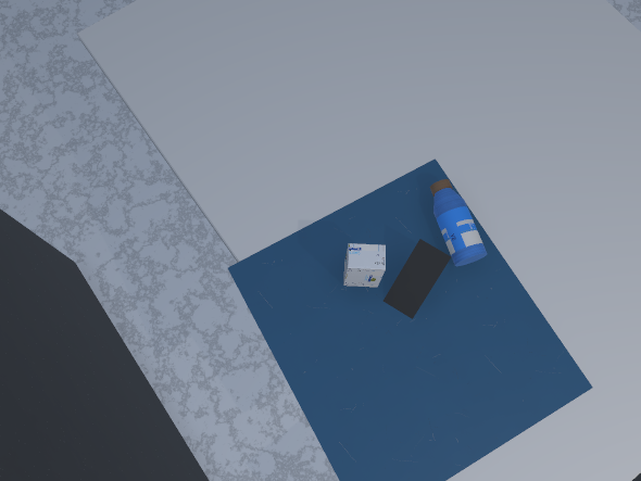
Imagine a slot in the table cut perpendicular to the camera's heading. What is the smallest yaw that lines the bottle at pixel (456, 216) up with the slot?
72°

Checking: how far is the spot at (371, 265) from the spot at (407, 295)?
10.5 centimetres

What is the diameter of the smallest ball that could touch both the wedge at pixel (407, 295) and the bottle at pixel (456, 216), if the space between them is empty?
1.5 centimetres

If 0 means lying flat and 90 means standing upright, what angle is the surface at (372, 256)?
0°

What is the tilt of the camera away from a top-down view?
18°

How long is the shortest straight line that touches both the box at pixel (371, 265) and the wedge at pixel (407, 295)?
1.7 centimetres

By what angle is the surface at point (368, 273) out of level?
89°

